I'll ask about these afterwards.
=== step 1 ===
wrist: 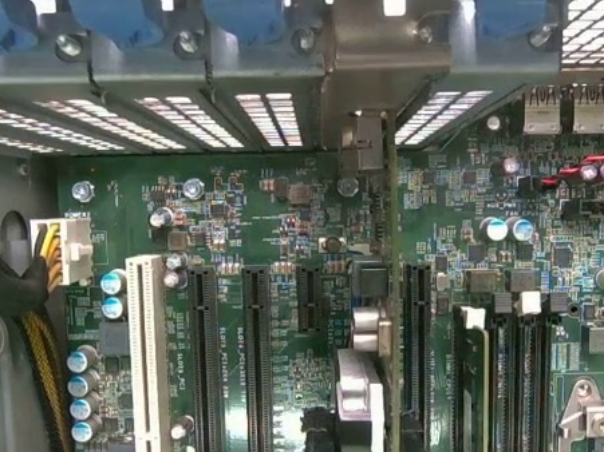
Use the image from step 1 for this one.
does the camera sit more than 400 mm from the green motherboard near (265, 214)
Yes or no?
no
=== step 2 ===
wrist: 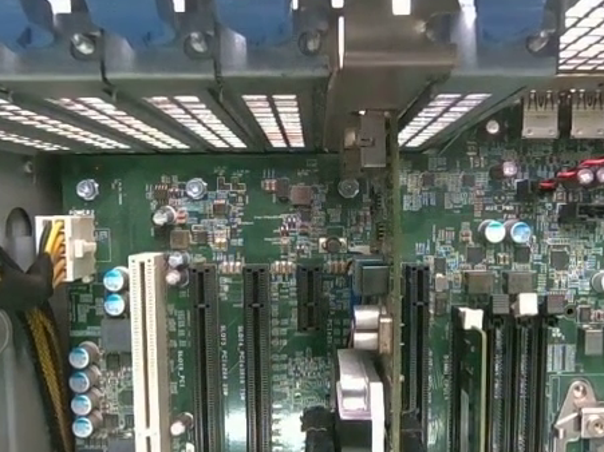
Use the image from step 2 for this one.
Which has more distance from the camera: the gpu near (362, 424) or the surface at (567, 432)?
the surface at (567, 432)
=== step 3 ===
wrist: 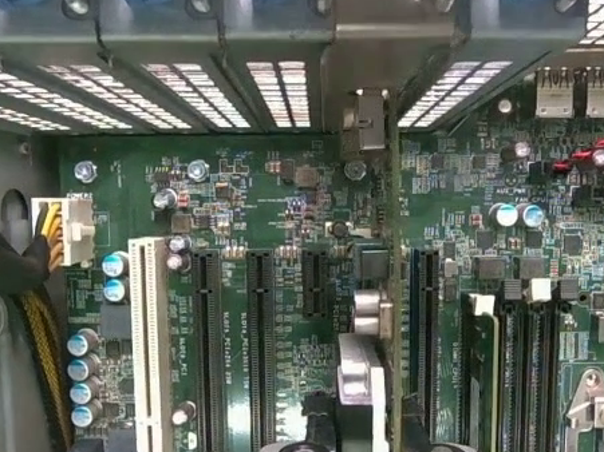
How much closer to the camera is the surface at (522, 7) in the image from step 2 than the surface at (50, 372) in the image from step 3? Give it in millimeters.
110 mm
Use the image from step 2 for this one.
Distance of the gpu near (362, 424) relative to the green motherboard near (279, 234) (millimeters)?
around 98 mm
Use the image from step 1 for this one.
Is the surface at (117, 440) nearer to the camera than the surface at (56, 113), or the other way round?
the surface at (56, 113)
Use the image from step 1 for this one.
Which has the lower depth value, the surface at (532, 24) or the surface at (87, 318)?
the surface at (532, 24)
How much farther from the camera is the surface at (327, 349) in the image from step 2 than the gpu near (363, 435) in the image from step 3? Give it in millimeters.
85 mm
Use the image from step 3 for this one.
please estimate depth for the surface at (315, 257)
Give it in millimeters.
around 196 mm
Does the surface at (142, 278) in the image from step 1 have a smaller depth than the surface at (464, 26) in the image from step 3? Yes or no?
no
